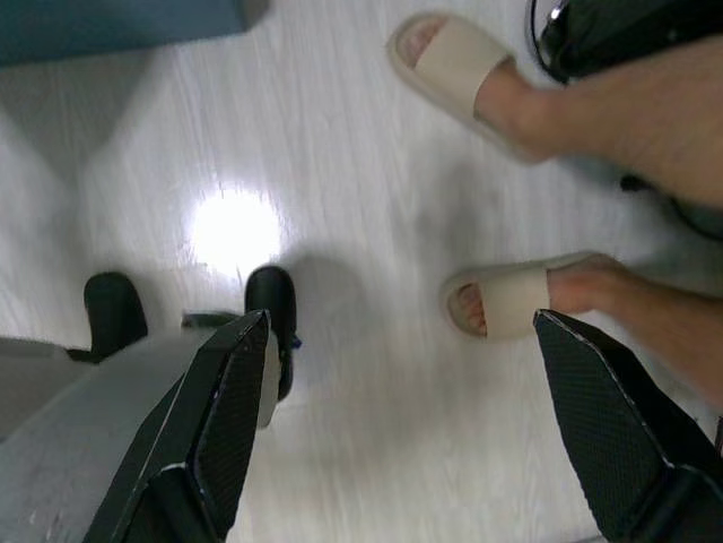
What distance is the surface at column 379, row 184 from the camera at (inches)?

About 26.7 in

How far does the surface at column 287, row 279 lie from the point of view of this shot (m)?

About 0.671 m

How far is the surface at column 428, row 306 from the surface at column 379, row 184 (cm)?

About 19.7 cm

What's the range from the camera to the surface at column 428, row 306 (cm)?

About 70.4 cm

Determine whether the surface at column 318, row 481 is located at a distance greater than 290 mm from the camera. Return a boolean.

True

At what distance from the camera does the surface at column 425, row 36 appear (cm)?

About 62.0 cm

